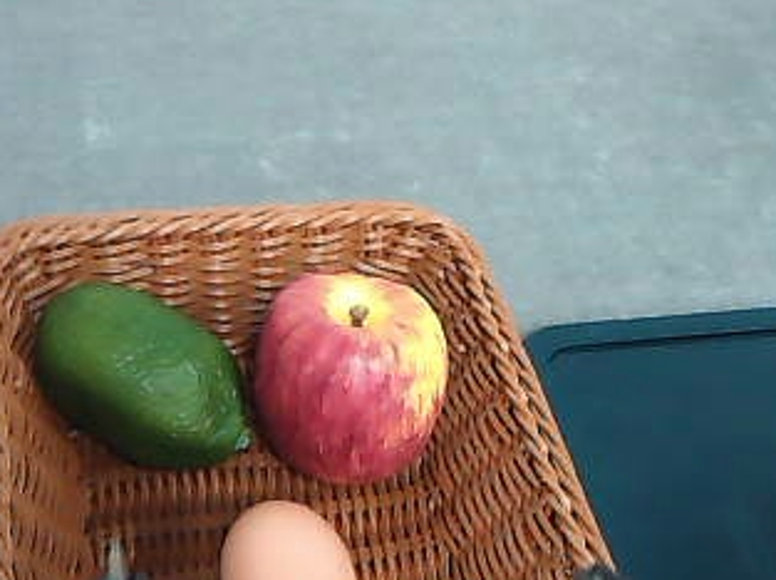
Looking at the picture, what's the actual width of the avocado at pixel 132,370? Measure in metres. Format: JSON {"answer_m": 0.054}
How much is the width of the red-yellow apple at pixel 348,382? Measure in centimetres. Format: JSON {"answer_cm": 6.7}
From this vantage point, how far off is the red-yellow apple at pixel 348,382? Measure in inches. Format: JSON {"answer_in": 14.9}
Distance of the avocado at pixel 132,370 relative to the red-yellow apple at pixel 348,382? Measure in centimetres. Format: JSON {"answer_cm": 7.4}
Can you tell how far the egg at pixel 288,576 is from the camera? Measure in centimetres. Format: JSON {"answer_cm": 36.0}
